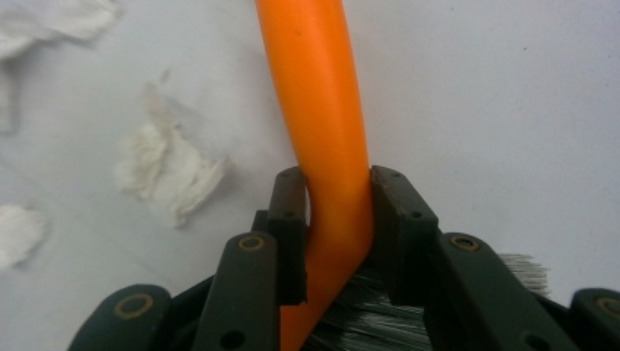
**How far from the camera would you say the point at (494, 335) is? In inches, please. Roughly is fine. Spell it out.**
Two inches.

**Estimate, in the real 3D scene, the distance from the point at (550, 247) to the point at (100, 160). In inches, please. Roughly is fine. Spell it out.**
Seven inches.

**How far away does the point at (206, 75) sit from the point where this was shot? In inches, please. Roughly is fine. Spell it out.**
Five inches.

